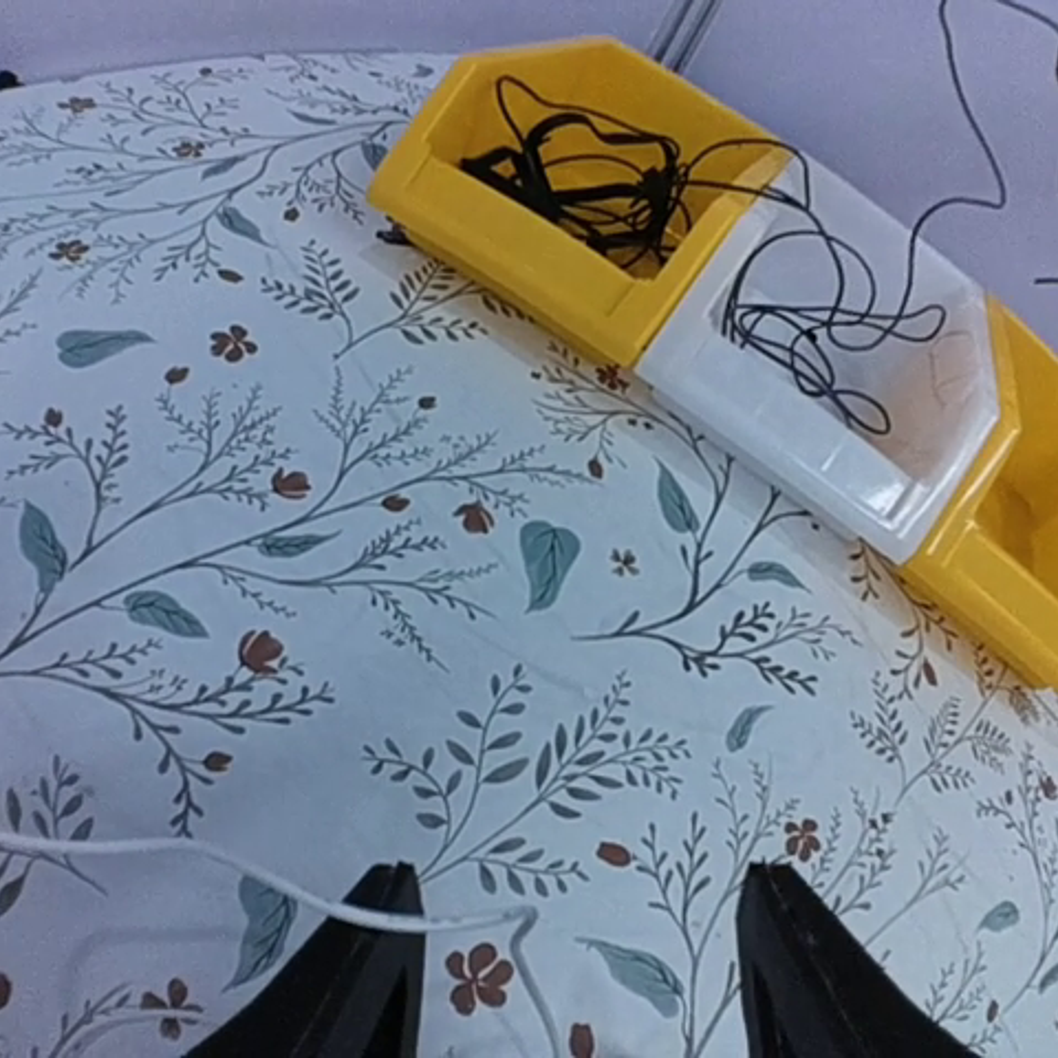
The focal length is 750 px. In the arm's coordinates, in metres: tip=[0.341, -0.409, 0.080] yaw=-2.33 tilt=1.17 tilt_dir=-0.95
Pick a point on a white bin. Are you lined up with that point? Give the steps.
White bin: at (882, 490)
Going straight down, the gripper lands at: (442, 947)
Gap right in the picture: about 0.133 m
Gap up in the picture: about 0.148 m
Picture right, in the arm's axes = (cos(yaw), sin(yaw)) = (cos(-2.33), sin(-2.33)) = (-0.688, -0.725)
Picture up, in the arm's axes = (-sin(yaw), cos(yaw)) = (0.725, -0.688)
Move = gap right * picture right + gap up * picture up = 0.133 * (-0.688, -0.725) + 0.148 * (0.725, -0.688) = (0.016, -0.198) m
Goal = tip + move = (0.341, -0.409) + (0.016, -0.198) = (0.357, -0.607) m
Distance to move = sqrt(0.016^2 + (-0.198)^2) = 0.199 m
Lined up (within 0.02 m)? 0.199 >= 0.02, so no
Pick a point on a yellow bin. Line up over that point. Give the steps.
Yellow bin: at (609, 309)
Going straight down, the gripper lands at: (442, 947)
Gap right in the picture: about 0.027 m
Gap up in the picture: about 0.195 m
Picture right, in the arm's axes = (cos(yaw), sin(yaw)) = (cos(-2.33), sin(-2.33)) = (-0.688, -0.725)
Picture up, in the arm's axes = (-sin(yaw), cos(yaw)) = (0.725, -0.688)
Move = gap right * picture right + gap up * picture up = 0.027 * (-0.688, -0.725) + 0.195 * (0.725, -0.688) = (0.123, -0.154) m
Goal = tip + move = (0.341, -0.409) + (0.123, -0.154) = (0.464, -0.563) m
Distance to move = sqrt(0.123^2 + (-0.154)^2) = 0.197 m
Lined up before the move (within 0.02 m)? 0.197 >= 0.02, so no
